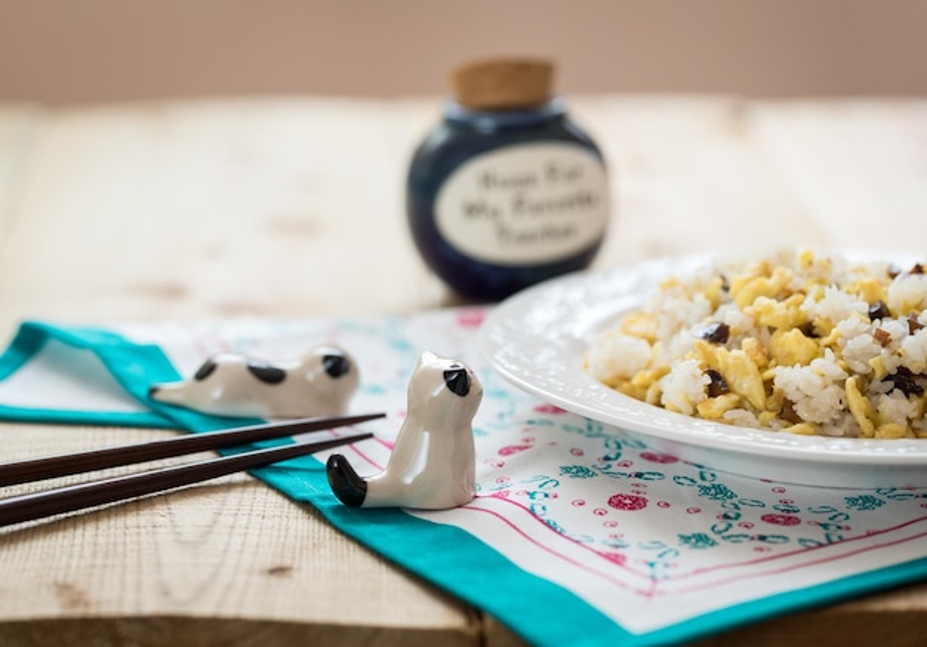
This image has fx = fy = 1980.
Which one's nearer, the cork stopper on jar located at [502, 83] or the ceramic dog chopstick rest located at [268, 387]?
The ceramic dog chopstick rest.
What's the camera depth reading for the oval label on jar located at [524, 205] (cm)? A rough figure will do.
77 cm.
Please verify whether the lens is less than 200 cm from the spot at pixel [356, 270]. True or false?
True.
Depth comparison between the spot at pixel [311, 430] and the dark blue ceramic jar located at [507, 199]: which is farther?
The dark blue ceramic jar located at [507, 199].
